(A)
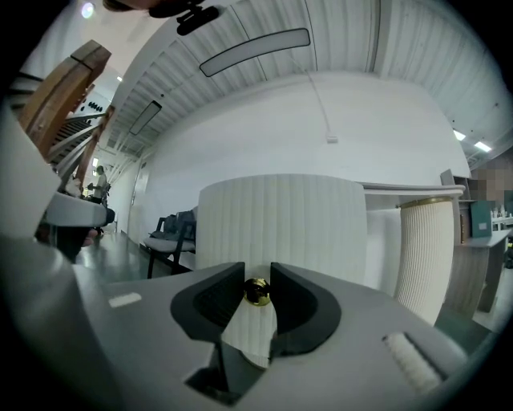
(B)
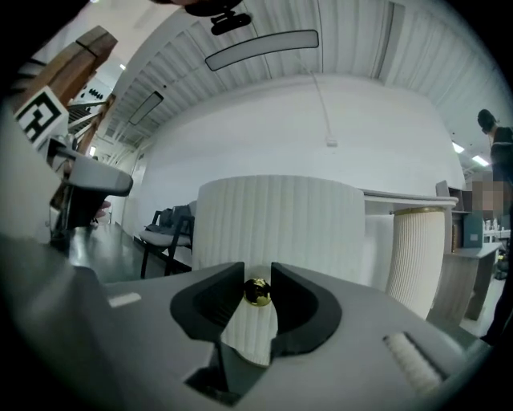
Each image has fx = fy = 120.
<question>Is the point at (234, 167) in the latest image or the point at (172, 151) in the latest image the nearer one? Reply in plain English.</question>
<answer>Between the point at (172, 151) in the latest image and the point at (234, 167) in the latest image, the nearer to the camera turns out to be the point at (234, 167) in the latest image.</answer>
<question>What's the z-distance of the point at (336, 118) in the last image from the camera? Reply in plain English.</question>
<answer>The camera depth at the point at (336, 118) in the last image is 0.845 m.</answer>
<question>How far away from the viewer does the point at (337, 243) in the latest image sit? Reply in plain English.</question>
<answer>From where the picture was taken, the point at (337, 243) in the latest image is about 0.112 m away.</answer>
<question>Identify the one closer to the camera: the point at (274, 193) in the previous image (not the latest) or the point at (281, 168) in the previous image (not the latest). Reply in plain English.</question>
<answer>Looking at the point at (274, 193) in the previous image (not the latest) and the point at (281, 168) in the previous image (not the latest), the camera sits closer to the point at (274, 193) in the previous image (not the latest).</answer>
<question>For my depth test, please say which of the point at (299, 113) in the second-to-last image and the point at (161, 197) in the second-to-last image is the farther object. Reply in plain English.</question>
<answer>Checking the point at (299, 113) in the second-to-last image against the point at (161, 197) in the second-to-last image, the farther from the camera turns out to be the point at (161, 197) in the second-to-last image.</answer>
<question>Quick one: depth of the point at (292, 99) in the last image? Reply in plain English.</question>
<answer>The point at (292, 99) in the last image has a depth from the camera of 1.014 m.</answer>
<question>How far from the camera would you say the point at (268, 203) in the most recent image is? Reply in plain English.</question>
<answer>The point at (268, 203) in the most recent image has a depth from the camera of 0.115 m.</answer>
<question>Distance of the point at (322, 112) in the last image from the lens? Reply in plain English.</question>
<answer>Relative to the camera, the point at (322, 112) in the last image sits at a depth of 0.893 m.</answer>
